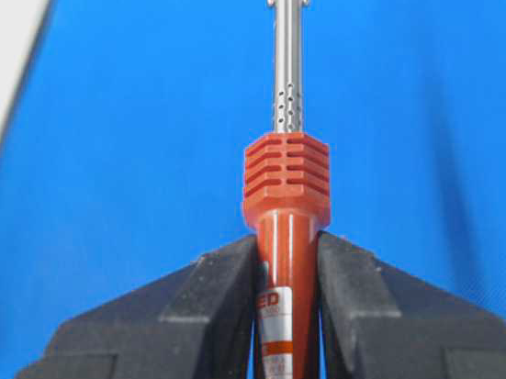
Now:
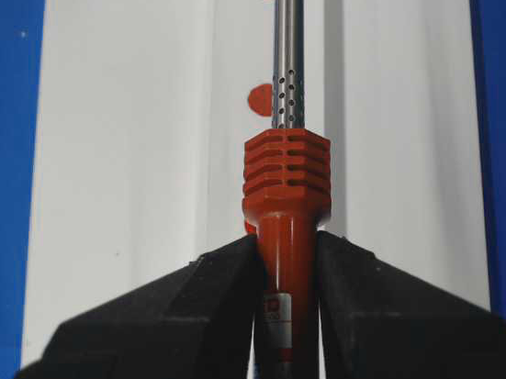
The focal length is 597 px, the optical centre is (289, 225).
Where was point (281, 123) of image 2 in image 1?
moved
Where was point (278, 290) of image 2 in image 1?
moved
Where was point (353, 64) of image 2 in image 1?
out of view
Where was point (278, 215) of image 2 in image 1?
moved
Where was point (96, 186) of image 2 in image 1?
out of view
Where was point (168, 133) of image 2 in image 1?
out of view
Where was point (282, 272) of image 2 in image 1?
moved
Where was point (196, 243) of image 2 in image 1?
out of view
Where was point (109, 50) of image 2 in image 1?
out of view
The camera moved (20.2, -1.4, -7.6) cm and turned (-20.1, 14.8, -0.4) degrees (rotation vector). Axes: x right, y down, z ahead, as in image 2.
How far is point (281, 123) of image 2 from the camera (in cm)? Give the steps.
Match in image 1: it moved, so can't triangulate
Depth by eye: about 15.6 cm
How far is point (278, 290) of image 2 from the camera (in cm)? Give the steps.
Match in image 1: it moved, so can't triangulate
Depth by eye: about 14.2 cm
